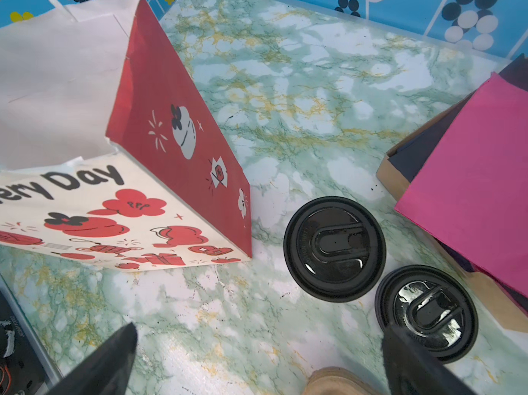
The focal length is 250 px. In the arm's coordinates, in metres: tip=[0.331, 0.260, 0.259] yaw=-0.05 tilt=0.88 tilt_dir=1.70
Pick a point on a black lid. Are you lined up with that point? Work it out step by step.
Black lid: at (334, 247)
Going straight down, the gripper lands at: (298, 316)
Offset right in the picture ≈ 0.042 m
Offset up in the picture ≈ 0.054 m
Picture right, in the arm's axes = (cos(yaw), sin(yaw)) = (cos(-0.05), sin(-0.05)) = (0.999, -0.050)
Picture up, in the arm's axes = (-sin(yaw), cos(yaw)) = (0.050, 0.999)
Move = offset right × picture right + offset up × picture up = 0.042 × (0.999, -0.050) + 0.054 × (0.050, 0.999) = (0.045, 0.052) m
New position = tip + move = (0.331, 0.260) + (0.045, 0.052) = (0.376, 0.312) m
Length of the move = √(0.045² + 0.052²) = 0.069 m
Lined up (within 0.02 m)? 0.069 ≥ 0.02, so no
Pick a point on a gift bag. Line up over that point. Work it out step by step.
Gift bag: at (74, 88)
Going straight down, the gripper lands at: (298, 316)
Offset right in the picture ≈ -0.158 m
Offset up in the picture ≈ 0.167 m
Picture right, in the arm's axes = (cos(yaw), sin(yaw)) = (cos(-0.05), sin(-0.05)) = (0.999, -0.050)
Picture up, in the arm's axes = (-sin(yaw), cos(yaw)) = (0.050, 0.999)
Move = offset right × picture right + offset up × picture up = -0.158 × (0.999, -0.050) + 0.167 × (0.050, 0.999) = (-0.149, 0.175) m
New position = tip + move = (0.331, 0.260) + (-0.149, 0.175) = (0.182, 0.435) m
Length of the move = √((-0.149)² + 0.175²) = 0.230 m
Lined up before moving (within 0.02 m)? 0.230 ≥ 0.02, so no
